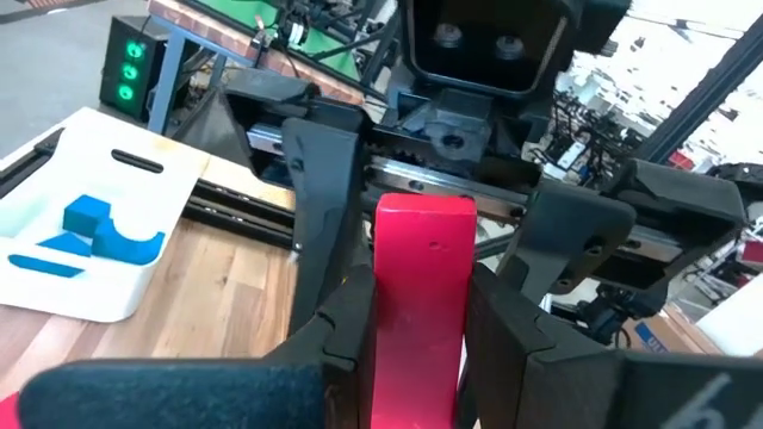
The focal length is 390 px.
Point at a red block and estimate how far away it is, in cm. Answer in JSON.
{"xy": [425, 228], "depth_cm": 9.2}
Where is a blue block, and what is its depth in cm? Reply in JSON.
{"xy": [88, 210], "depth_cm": 39.9}
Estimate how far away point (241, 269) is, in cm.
48.7
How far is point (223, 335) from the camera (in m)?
0.403
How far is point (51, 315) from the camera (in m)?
0.337
